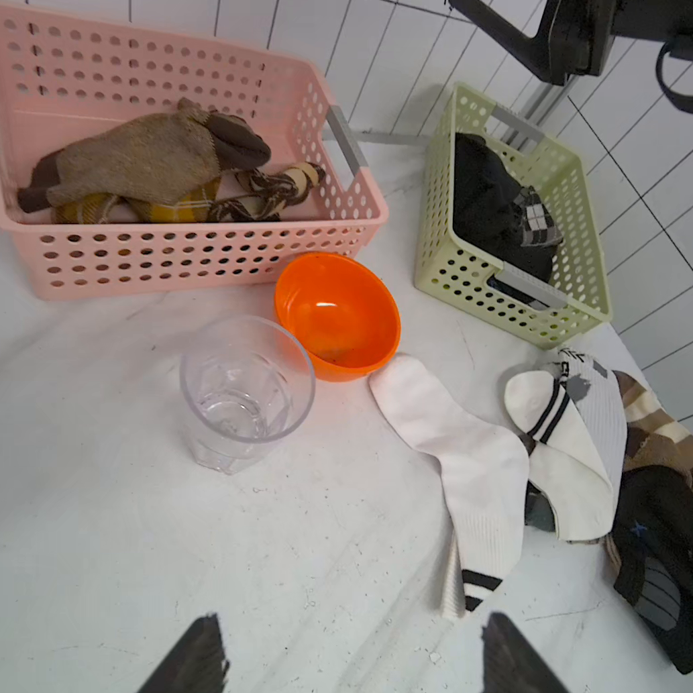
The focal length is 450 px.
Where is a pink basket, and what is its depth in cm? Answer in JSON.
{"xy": [66, 75], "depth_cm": 39.2}
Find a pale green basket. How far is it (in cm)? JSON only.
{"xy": [455, 268], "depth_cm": 46.2}
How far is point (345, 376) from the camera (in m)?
0.354
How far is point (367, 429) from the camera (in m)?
0.396
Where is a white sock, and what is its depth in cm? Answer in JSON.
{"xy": [477, 449], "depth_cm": 41.4}
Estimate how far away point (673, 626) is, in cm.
39.3
